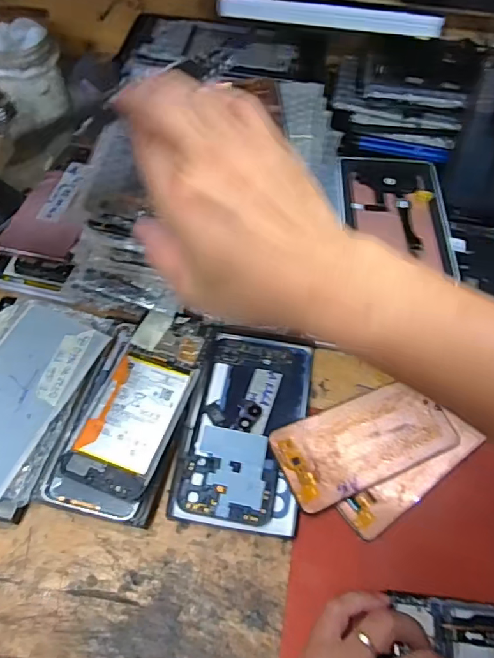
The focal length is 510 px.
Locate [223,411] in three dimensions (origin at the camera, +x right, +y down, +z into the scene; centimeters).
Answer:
(-2.1, 7.2, 44.2)

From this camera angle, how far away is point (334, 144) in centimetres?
47.5

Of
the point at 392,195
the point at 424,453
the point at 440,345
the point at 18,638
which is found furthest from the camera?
the point at 392,195

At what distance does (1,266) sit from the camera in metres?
0.507

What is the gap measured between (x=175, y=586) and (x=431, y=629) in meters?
0.182

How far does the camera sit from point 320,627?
1.083 feet

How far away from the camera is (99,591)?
371mm

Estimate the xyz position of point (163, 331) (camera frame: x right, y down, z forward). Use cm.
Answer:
(-7.6, 0.3, 45.8)

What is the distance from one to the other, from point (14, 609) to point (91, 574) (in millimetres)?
55

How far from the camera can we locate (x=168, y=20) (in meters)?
0.515

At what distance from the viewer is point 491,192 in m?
0.489

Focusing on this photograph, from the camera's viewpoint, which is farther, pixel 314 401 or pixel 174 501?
pixel 314 401

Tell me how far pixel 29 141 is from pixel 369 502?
1.661ft

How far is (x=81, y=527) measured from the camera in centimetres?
39.4

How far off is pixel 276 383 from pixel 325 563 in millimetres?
152

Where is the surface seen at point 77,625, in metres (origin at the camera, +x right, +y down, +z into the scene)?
(-0.121, 0.211, 0.361)

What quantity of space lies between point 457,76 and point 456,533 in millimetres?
392

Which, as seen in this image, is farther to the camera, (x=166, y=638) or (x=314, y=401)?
(x=314, y=401)

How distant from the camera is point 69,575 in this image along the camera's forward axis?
1.235 feet

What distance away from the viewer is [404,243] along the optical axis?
1.485ft

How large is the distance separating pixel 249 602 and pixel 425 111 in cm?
44.2

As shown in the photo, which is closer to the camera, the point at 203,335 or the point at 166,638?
the point at 166,638

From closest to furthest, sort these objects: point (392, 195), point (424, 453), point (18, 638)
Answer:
point (18, 638) → point (424, 453) → point (392, 195)
